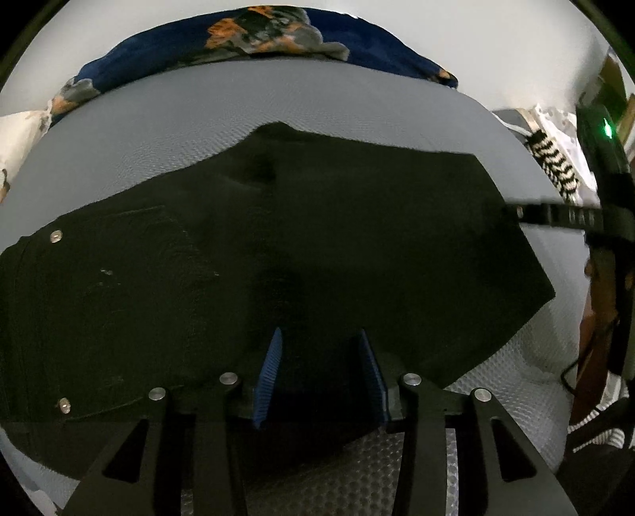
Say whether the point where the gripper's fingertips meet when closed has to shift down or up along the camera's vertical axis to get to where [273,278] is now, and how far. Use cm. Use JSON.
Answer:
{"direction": "up", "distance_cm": 3.0}

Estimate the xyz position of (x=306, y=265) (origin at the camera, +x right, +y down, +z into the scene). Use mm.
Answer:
(-7, -2, 138)

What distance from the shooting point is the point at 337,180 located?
17.6 centimetres

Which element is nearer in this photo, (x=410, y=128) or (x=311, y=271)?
(x=311, y=271)

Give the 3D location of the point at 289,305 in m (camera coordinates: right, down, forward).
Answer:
(-0.015, 0.019, 0.127)

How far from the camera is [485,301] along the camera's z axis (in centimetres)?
15.0

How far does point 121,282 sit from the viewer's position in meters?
0.112

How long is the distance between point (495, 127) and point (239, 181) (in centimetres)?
64.8

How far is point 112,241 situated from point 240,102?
0.221 m

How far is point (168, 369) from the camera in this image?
0.321 feet

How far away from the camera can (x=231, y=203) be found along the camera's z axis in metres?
0.151

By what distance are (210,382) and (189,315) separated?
0.036 meters

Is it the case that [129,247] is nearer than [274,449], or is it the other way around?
[274,449]

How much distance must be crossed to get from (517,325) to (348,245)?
0.155 m

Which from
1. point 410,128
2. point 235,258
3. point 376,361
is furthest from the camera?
point 410,128

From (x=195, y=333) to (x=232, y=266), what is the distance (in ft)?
0.139

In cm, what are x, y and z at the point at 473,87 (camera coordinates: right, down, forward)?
(54.0, -63.3, 55.0)

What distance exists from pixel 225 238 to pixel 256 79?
30.8 cm

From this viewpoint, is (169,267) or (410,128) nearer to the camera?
(169,267)

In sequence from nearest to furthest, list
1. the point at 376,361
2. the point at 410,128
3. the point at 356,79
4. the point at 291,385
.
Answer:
the point at 376,361 → the point at 291,385 → the point at 410,128 → the point at 356,79

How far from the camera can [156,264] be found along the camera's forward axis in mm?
122

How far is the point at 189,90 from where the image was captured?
249 millimetres

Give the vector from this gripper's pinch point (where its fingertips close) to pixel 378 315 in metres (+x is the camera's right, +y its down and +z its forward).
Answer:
(0.034, -0.009, 0.002)

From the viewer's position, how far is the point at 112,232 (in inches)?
4.96

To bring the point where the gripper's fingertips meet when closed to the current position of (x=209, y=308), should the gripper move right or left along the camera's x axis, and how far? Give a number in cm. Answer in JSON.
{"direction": "left", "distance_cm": 5.6}

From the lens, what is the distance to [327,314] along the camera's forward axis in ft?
0.420

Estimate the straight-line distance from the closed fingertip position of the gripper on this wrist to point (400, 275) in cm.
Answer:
6.2
